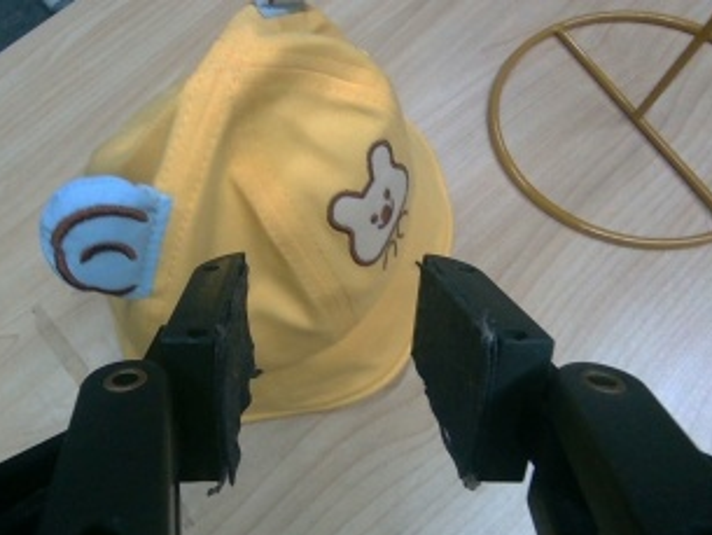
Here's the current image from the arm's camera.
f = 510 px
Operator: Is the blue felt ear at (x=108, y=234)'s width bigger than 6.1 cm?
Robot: no
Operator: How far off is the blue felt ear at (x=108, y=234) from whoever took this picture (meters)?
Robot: It's about 0.16 m away.
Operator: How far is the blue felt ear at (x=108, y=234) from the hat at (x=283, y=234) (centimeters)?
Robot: About 6 cm apart.
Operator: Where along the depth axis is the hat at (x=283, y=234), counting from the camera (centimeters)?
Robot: Maybe 19 cm.
